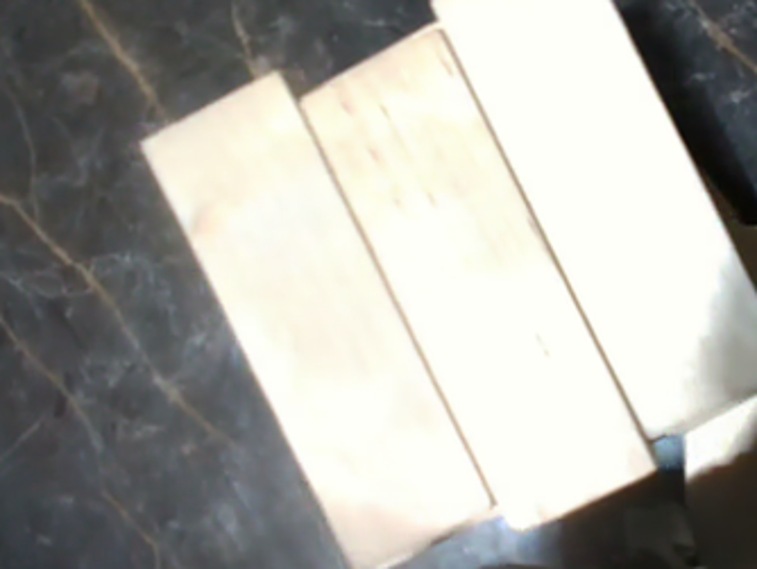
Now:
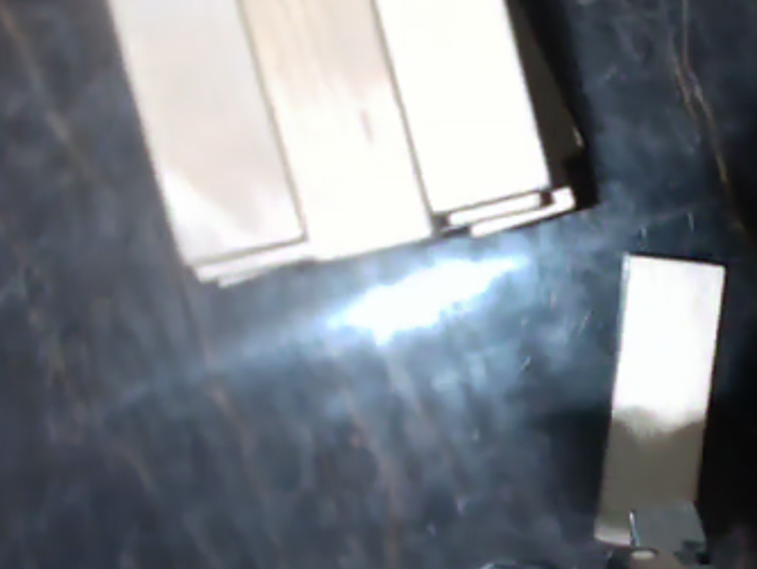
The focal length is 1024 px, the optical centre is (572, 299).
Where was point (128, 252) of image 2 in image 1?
[272, 514]
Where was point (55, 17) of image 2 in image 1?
[140, 265]
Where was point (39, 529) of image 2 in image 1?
out of view
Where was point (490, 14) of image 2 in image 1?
[672, 165]
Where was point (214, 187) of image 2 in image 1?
[369, 462]
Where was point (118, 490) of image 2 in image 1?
out of view
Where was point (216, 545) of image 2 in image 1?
out of view
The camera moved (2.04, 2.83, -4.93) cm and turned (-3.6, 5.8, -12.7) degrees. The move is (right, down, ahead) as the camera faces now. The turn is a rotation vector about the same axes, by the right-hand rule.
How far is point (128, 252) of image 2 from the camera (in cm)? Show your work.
Match in image 1: (272, 514)
Lens distortion: small
Corrected for the turn = (272, 514) rotated by (3.6, -5.8, 12.7) degrees = (125, 370)
Parallax in y = 370 - 252 = 118 px
Pixels from centre = 370 - 299 = 71 px
Depth = (focal length · move down - pixels from centre · move ahead) / parallax = (1024 · 2.83 - 71 · (-4.93)) / 118 = (2897.92 - (-350.03)) / 118 = 3247.95 / 118 = 27.5 cm
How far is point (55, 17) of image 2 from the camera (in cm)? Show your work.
Match in image 1: (140, 265)
Lens distortion: small
Corrected for the turn = (140, 265) rotated by (3.6, -5.8, 12.7) degrees = (36, 86)
Parallax in y = 86 - 17 = 69 px
Pixels from centre = 86 - 299 = -213 px
Depth = (focal length · move down - pixels from centre · move ahead) / parallax = (1024 · 2.83 - (-213) · (-4.93)) / 69 = (2897.92 - 1050.09) / 69 = 1847.83 / 69 = 26.8 cm
